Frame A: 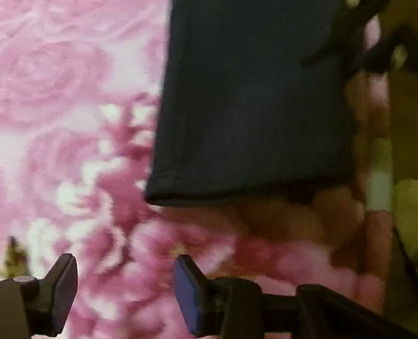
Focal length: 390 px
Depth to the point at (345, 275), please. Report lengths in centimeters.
~19.7cm
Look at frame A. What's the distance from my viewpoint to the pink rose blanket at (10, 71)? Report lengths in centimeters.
~30.9cm
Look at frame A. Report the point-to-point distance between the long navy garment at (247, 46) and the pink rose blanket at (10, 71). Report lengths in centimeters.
~21.1cm
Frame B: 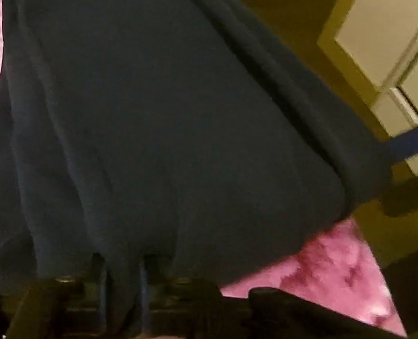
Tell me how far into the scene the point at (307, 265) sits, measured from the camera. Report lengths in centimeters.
~26.3cm
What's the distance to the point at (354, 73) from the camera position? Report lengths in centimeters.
~120.8cm
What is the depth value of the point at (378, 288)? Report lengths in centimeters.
~26.6cm
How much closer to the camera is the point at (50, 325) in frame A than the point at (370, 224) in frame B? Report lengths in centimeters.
91.7cm
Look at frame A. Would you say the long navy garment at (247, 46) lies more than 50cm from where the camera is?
no
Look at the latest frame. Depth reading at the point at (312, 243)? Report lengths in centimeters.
~27.3cm
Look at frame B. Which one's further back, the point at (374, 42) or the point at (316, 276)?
the point at (374, 42)
